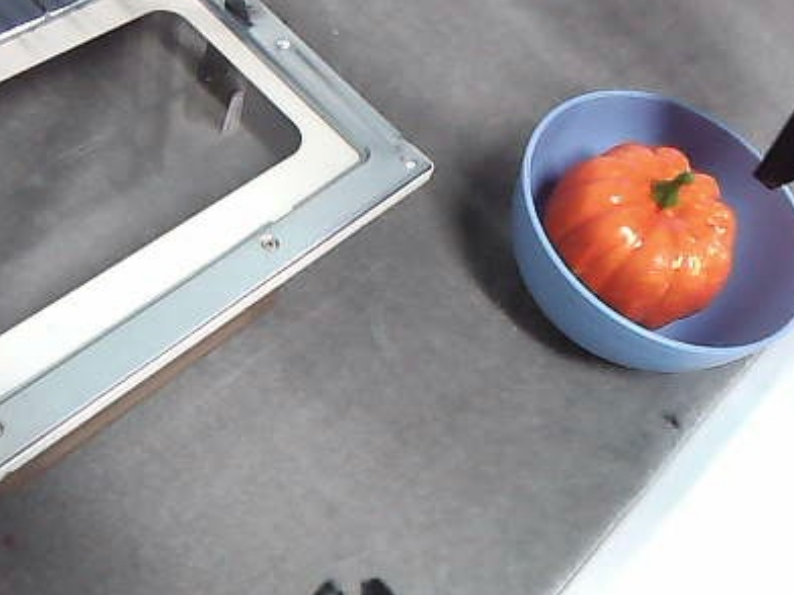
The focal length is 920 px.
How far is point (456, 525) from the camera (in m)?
0.365
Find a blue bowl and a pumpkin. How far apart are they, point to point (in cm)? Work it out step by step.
Blue bowl: pixel (764, 296), depth: about 40.9 cm
Pumpkin: pixel (643, 227), depth: about 38.7 cm
Difference in the image plane: about 6.6 cm
Depth difference = 40.9 - 38.7 = 2.2 cm
Total distance = sqrt(difference in the image plane^2 + depth difference^2) = sqrt(6.6^2 + 2.2^2) = 7.0 cm
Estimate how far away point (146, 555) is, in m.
0.328
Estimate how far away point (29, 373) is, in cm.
30.3
